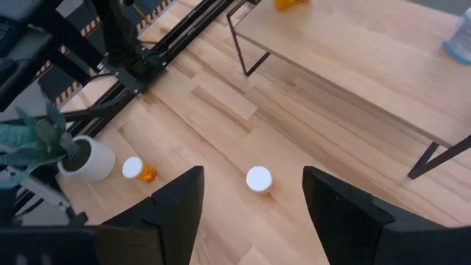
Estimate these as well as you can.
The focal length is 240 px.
<question>To get to the white bottle @ (457, 46) in this view, which way must the orange white-capped bottle @ (137, 170) slide, left or right?</question>
<answer>Right</answer>
<question>The orange white-capped bottle @ (137, 170) stays put while the white bottle @ (457, 46) is moved to it. Is that move closer to the camera or farther from the camera?</question>
<answer>Farther</answer>
<question>Is the width of the orange white-capped bottle @ (137, 170) over 0.03 metres? Yes or no?</question>
<answer>Yes</answer>
<question>Should the orange white-capped bottle @ (137, 170) go down or up in the frame in order to reach the white bottle @ (457, 46)?</question>
<answer>Up</answer>
